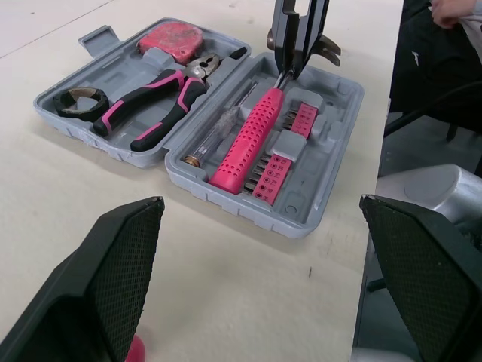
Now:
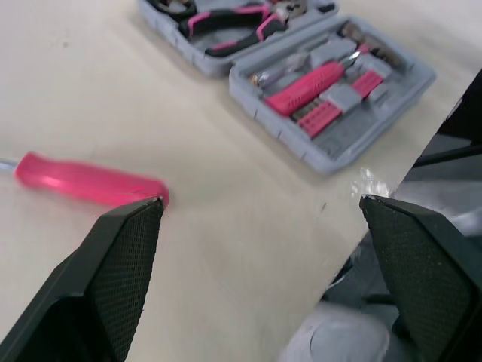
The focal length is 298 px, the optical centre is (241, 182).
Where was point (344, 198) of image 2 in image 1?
[327, 254]
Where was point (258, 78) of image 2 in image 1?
[197, 157]
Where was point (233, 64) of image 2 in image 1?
[165, 149]
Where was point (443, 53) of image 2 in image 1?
[359, 58]
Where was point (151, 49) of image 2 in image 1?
[71, 158]
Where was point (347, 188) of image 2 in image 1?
[326, 242]
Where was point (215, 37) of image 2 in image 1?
[137, 121]
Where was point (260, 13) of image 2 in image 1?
[176, 79]
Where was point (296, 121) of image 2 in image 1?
[251, 191]
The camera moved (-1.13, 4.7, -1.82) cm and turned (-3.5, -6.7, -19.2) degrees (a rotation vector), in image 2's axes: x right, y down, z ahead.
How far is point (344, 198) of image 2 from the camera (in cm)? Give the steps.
Same point in image 1: (327, 254)
Lens distortion: small
With the camera's turn undone = (327, 254) rotated by (3.5, 6.7, 19.2) degrees = (337, 268)
Disparity in y = 268 - 198 = 70 px
Pixels from centre = 268 - 182 = 86 px
Depth = (focal length * move down - pixels from centre * move ahead) / disparity = (298 * 4.7 - 86 * (-1.82)) / 70 = (1400.6 - (-156.52)) / 70 = 1557.12 / 70 = 22.2 cm
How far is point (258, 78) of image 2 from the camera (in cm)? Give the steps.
Same point in image 1: (197, 157)
Lens distortion: small
With the camera's turn undone = (197, 157) rotated by (3.5, 6.7, 19.2) degrees = (245, 132)
Disparity in y = 132 - 78 = 54 px
Pixels from centre = 132 - 182 = -50 px
Depth = (focal length * move down - pixels from centre * move ahead) / disparity = (298 * 4.7 - (-50) * (-1.82)) / 54 = (1400.6 - 91) / 54 = 1309.6 / 54 = 24.3 cm
